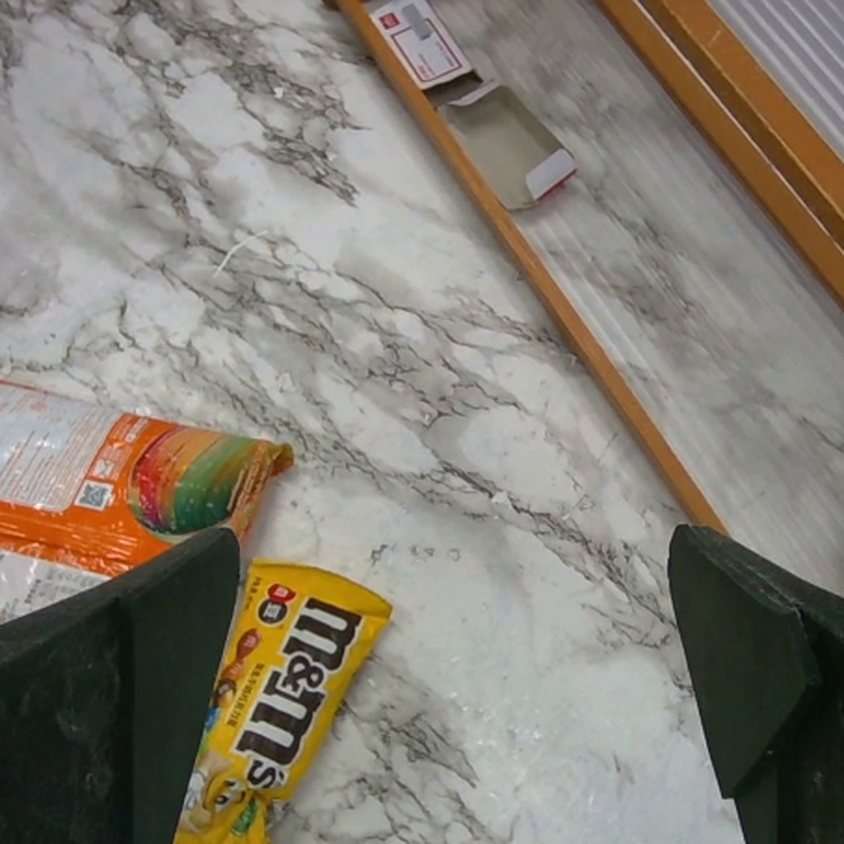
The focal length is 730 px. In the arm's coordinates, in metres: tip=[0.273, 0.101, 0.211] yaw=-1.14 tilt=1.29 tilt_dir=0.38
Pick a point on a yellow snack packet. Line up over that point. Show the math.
Yellow snack packet: pixel (307, 627)
Spot straight below the gripper: (393, 663)
Error right in the picture ≈ -0.038 m
Error up in the picture ≈ 0.012 m
Picture right, in the arm's axes = (cos(yaw), sin(yaw)) = (cos(-1.14), sin(-1.14)) = (0.418, -0.909)
Picture up, in the arm's axes = (-sin(yaw), cos(yaw)) = (0.909, 0.418)
Move = error right × picture right + error up × picture up = -0.038 × (0.418, -0.909) + 0.012 × (0.909, 0.418) = (-0.005, 0.040) m
Goal = tip + move = (0.273, 0.101) + (-0.005, 0.040) = (0.268, 0.141) m
Distance to move = √((-0.005)² + 0.040²) = 0.040 m
Already lined up (within 0.02 m)? 0.040 ≥ 0.02, so no
